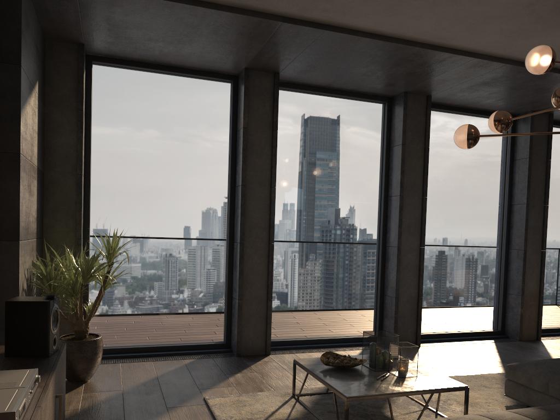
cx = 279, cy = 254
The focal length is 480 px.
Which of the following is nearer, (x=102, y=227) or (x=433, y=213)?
(x=102, y=227)

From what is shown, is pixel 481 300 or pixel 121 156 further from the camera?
pixel 481 300

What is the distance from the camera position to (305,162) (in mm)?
5565

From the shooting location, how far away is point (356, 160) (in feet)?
19.0

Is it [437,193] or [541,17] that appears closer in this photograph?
[541,17]

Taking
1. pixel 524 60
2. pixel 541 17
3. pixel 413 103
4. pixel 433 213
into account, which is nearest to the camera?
pixel 541 17

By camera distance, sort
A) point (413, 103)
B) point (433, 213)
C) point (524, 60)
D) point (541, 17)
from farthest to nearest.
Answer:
point (433, 213), point (413, 103), point (524, 60), point (541, 17)

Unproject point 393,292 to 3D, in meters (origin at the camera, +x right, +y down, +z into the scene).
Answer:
(1.35, 0.46, 5.74)

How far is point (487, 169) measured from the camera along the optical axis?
6416 millimetres

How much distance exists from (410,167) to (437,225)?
945mm

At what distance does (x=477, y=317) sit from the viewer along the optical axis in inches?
255

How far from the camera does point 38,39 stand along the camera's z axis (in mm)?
4005

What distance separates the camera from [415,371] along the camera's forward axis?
136 inches

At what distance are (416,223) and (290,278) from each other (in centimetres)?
166

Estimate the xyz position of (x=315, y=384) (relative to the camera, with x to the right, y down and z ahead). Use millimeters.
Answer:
(311, 1144, 4252)

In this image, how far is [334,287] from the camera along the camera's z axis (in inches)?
227

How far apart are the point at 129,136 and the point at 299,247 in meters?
2.19

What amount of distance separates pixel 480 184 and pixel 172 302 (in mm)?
4257

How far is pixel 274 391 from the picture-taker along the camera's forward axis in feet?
13.0

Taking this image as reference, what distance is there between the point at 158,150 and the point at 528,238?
481 centimetres

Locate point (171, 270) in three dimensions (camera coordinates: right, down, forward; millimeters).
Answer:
(-1146, 177, 5124)

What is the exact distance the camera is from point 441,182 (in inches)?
244

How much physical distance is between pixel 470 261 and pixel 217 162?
3575mm
